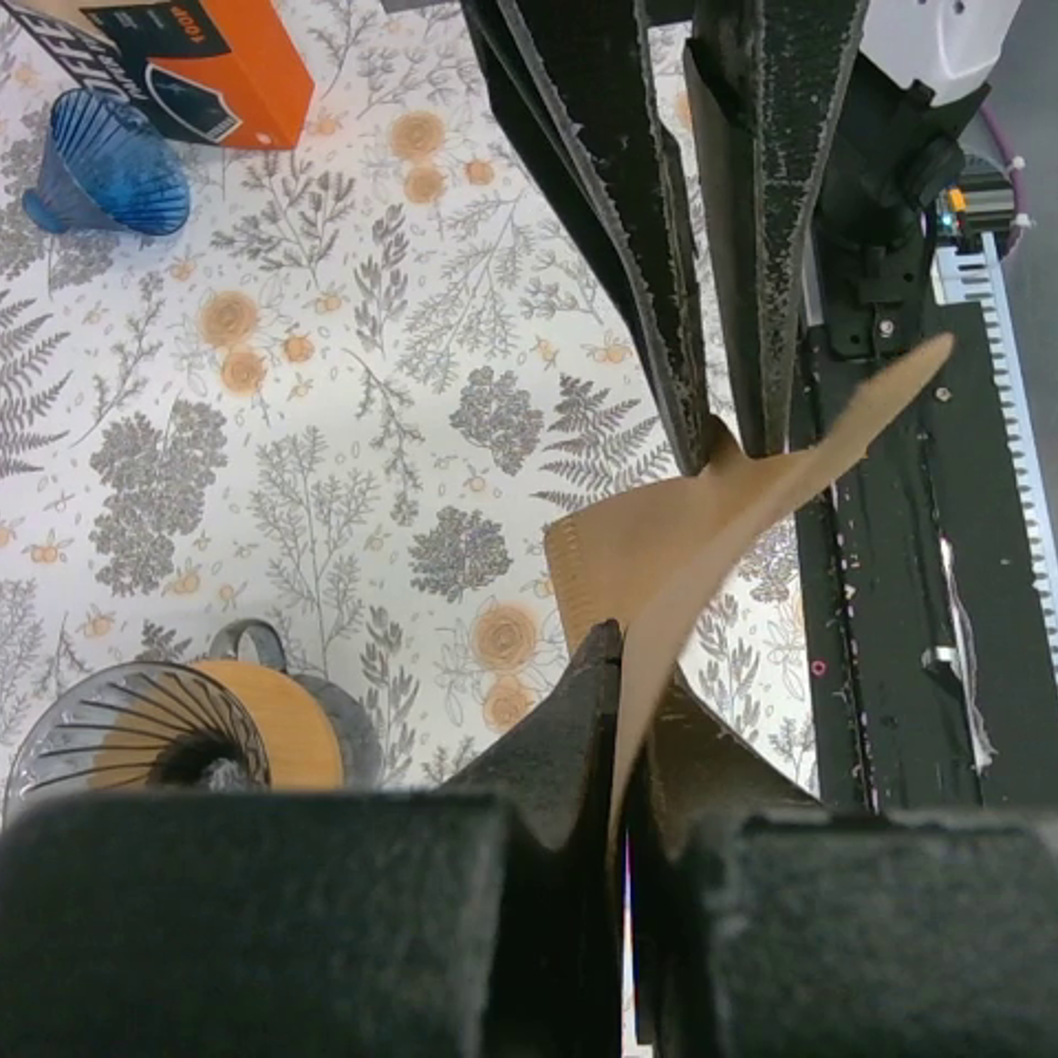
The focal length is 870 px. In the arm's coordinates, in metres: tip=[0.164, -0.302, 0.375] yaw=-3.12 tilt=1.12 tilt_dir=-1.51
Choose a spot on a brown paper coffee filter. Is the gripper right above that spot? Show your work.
Brown paper coffee filter: pixel (644, 556)
Going straight down, the gripper lands at: (682, 723)
Gap right in the image: about 0.004 m
Gap up in the image: about 0.015 m
Image right, in the arm's axes = (cos(yaw), sin(yaw)) = (cos(-3.12), sin(-3.12)) = (-1.000, -0.022)
Image up, in the arm's axes = (-sin(yaw), cos(yaw)) = (0.022, -1.000)
Move = gap right * image right + gap up * image up = 0.004 * (-1.000, -0.022) + 0.015 * (0.022, -1.000) = (-0.004, -0.015) m
Target = tip + move = (0.164, -0.302) + (-0.004, -0.015) = (0.160, -0.317) m
Length of the move = sqrt((-0.004)^2 + (-0.015)^2) = 0.016 m
Lined up (within 0.02 m)? 0.016 < 0.02, so yes
